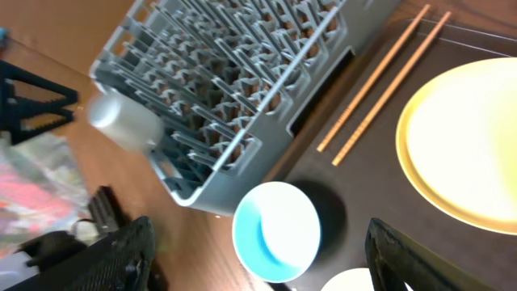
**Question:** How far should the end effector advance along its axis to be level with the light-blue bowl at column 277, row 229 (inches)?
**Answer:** Estimated 8.4 in.

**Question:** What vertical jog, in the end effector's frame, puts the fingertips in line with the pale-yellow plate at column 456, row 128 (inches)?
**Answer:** Shift 1.4 in down.

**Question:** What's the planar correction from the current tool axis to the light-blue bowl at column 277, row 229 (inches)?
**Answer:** It's 1.1 in right and 7.5 in down.

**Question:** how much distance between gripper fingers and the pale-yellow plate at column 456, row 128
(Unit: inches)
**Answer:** 12.2 in away.

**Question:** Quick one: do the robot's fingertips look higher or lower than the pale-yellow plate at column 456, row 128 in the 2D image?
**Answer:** In the 2D image, the robot's fingertips appear lower than the pale-yellow plate at column 456, row 128.

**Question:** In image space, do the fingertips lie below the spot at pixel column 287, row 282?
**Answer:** No.

